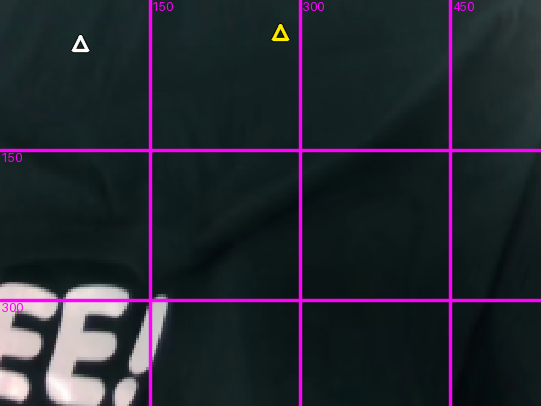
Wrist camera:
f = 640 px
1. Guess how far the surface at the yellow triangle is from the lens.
35.8 centimetres
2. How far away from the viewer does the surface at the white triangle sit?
39.9 centimetres
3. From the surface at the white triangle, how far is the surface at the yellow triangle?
12.9 centimetres
